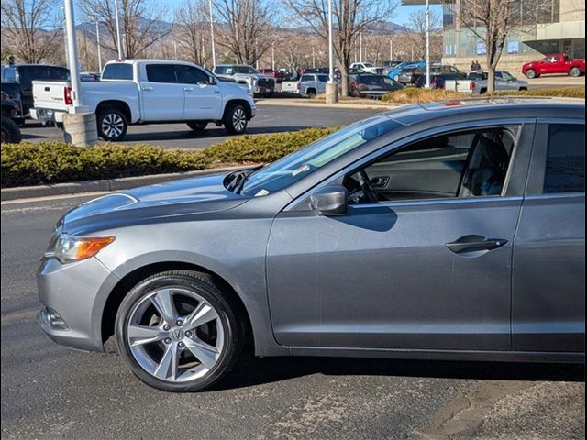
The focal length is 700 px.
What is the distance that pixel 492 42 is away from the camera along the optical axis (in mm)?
26062

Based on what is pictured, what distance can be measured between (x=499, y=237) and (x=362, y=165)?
2.77ft

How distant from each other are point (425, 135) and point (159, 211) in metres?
1.58

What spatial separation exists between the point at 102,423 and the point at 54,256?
1.01m

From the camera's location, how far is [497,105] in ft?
13.5

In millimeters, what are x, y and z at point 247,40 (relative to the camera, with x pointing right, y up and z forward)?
(-3045, 11790, 46031)

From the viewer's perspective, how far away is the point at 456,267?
372 centimetres

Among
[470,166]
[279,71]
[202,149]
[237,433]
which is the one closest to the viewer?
[237,433]

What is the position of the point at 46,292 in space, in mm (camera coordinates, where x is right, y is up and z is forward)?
(-1412, -416, 3998)

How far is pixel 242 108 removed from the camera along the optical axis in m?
18.6

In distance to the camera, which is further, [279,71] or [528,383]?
[279,71]

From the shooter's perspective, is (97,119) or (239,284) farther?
(97,119)

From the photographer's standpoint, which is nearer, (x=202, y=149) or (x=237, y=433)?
(x=237, y=433)

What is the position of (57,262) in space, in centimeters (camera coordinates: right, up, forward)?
(-135, -24, 400)

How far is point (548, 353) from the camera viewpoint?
380cm

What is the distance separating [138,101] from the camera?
1683 centimetres

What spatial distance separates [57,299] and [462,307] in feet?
7.38

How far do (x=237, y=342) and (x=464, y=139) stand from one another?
1.80 meters

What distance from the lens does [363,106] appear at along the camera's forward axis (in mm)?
29766

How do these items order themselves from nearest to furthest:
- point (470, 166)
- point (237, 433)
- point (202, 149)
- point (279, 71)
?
point (237, 433)
point (470, 166)
point (202, 149)
point (279, 71)

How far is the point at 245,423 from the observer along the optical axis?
368cm

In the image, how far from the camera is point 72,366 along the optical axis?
4352 mm

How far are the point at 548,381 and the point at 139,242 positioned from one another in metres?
2.53
